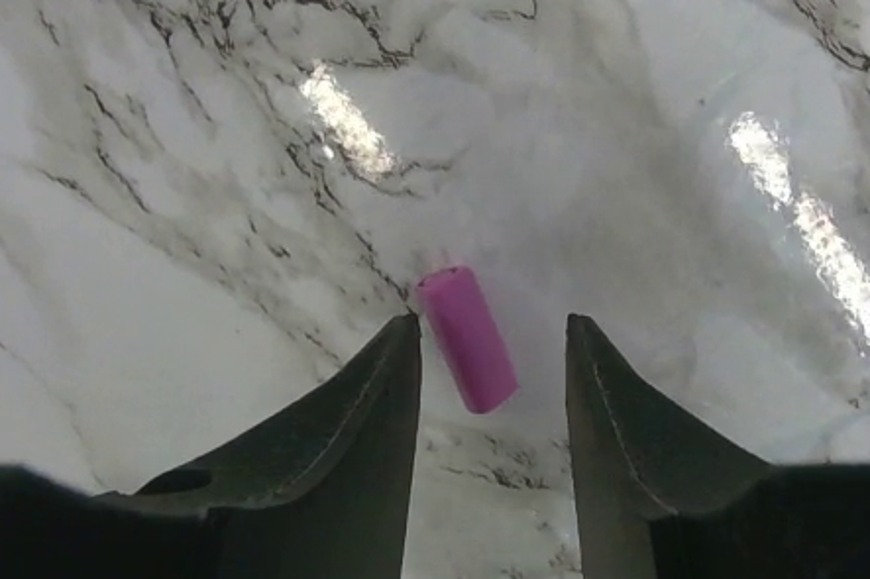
How long is the pink cap (cm)? Return JSON.
Answer:
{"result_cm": 3.2}
Judging by the image, how wide do you think the pink cap is (cm)? Return JSON.
Answer:
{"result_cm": 1.2}
